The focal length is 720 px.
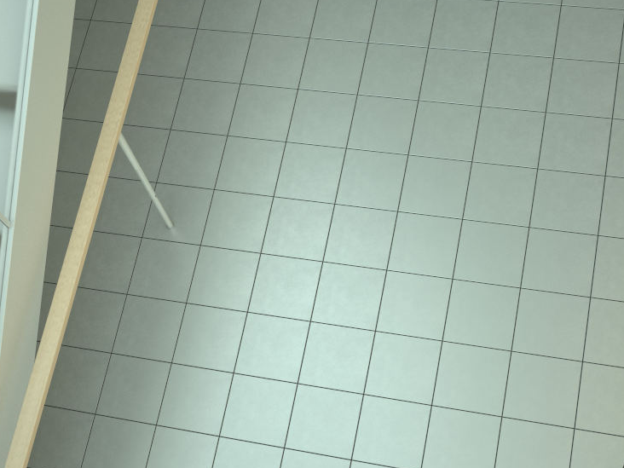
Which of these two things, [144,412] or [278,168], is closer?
[144,412]

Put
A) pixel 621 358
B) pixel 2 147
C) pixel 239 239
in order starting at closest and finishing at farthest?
pixel 2 147, pixel 621 358, pixel 239 239

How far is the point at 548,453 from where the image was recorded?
10.4 ft

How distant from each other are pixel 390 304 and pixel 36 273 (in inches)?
65.1

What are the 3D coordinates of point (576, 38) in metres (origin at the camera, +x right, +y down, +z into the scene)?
(1.37, -0.97, 4.17)

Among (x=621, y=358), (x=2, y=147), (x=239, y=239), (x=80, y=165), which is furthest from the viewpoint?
(x=80, y=165)

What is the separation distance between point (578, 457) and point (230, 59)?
2.79 meters

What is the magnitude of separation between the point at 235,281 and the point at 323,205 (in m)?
0.60

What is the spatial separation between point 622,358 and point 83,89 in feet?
10.5

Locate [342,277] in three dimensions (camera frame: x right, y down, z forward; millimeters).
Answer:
(151, 218, 3672)

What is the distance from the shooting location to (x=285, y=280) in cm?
370

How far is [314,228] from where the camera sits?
3.81 meters

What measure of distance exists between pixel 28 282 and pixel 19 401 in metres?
0.46

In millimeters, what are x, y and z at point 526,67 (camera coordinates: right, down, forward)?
(1105, -823, 4120)

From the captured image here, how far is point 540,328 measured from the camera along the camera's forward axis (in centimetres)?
345

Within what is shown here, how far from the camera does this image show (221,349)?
3.56m

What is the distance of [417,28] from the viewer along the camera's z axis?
4301mm

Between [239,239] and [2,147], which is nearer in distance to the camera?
[2,147]

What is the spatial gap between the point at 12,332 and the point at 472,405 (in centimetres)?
202

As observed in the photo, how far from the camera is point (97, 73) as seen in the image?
4.39 m

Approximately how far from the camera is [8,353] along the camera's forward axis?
2.62 m

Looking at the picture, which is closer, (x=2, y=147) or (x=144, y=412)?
(x=2, y=147)

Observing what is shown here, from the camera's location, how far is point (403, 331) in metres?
3.51
